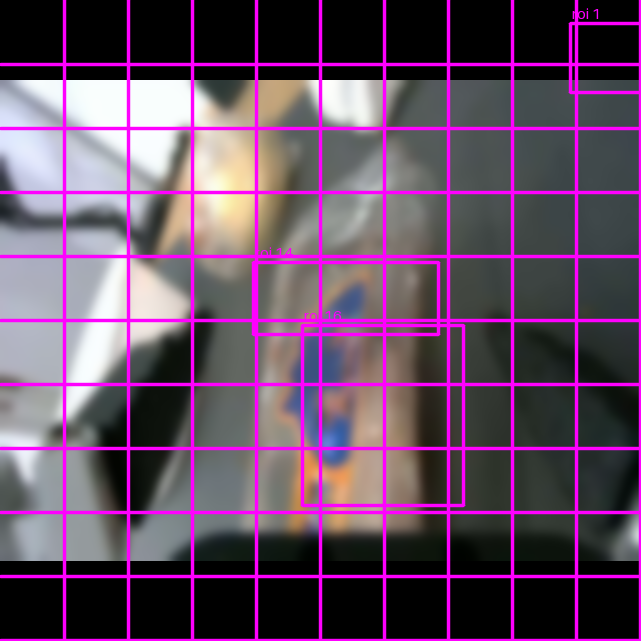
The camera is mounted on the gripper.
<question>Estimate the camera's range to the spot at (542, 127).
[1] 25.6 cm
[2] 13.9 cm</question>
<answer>[2]</answer>
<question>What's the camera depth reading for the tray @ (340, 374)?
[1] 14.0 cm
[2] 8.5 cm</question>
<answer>[1]</answer>
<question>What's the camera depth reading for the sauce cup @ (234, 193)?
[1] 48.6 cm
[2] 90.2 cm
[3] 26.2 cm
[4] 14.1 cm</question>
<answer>[3]</answer>
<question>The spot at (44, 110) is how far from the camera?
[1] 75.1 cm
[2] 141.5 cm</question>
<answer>[1]</answer>
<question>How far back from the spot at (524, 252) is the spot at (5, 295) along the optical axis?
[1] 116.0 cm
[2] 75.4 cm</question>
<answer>[2]</answer>
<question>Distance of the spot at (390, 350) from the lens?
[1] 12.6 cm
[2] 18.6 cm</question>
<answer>[1]</answer>
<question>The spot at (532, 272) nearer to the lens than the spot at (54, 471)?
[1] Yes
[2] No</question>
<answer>[2]</answer>
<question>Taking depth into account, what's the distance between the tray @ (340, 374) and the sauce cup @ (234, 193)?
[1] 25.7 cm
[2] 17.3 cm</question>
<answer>[2]</answer>
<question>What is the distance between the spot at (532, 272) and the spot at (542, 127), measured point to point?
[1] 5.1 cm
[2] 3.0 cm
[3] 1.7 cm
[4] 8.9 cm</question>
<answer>[1]</answer>
